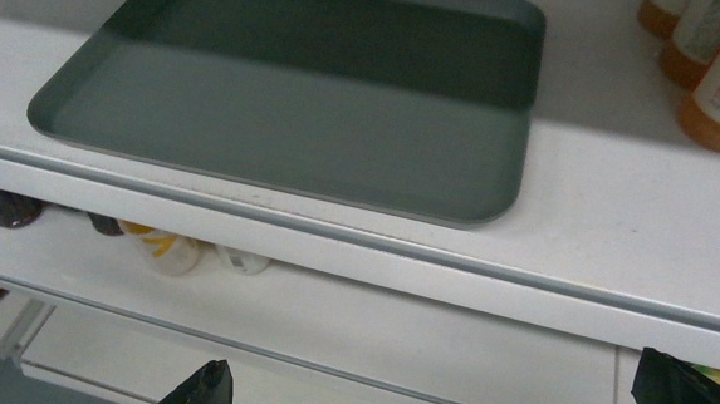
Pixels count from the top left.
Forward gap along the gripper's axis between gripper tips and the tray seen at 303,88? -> Around 319 mm forward.
